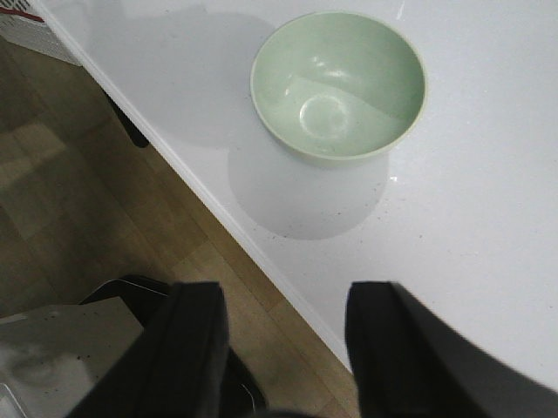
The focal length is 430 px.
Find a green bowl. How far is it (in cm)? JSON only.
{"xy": [337, 80], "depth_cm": 37.3}
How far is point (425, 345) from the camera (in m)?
0.082
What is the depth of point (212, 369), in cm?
8.9
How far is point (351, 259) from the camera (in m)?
0.339
